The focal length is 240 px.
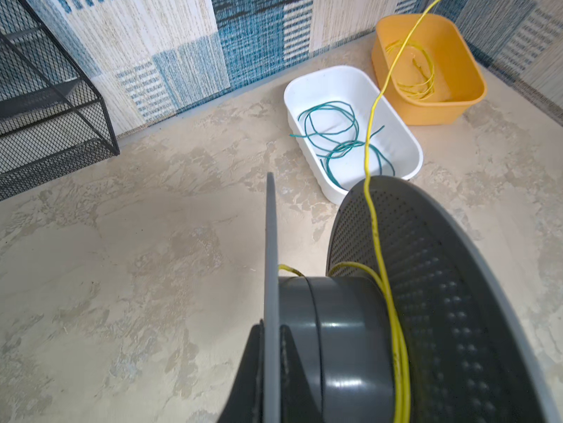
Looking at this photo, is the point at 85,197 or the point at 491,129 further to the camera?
the point at 491,129

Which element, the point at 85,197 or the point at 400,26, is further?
the point at 400,26

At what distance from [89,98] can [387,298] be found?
0.501 metres

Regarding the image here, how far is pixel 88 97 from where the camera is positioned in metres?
0.374

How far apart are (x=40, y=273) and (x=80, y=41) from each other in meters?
0.342

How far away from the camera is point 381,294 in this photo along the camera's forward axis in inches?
5.20

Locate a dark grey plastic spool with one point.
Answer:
(345,329)

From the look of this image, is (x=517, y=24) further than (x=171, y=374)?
Yes

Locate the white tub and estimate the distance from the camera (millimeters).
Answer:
(333, 85), 467 millimeters

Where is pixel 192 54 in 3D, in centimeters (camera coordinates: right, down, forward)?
(-17.0, -28.0, 43.6)

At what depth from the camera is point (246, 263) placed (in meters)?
0.370

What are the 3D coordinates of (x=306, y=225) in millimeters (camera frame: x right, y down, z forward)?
(39, 20, 394)

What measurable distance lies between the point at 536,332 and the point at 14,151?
2.754ft

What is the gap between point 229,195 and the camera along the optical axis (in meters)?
0.413

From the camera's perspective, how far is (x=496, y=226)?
399mm

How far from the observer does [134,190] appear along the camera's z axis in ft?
1.368

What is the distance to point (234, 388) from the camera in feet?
0.212

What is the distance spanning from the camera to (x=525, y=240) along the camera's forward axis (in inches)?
15.35

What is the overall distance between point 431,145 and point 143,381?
1.934ft

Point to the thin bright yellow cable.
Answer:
[374, 226]
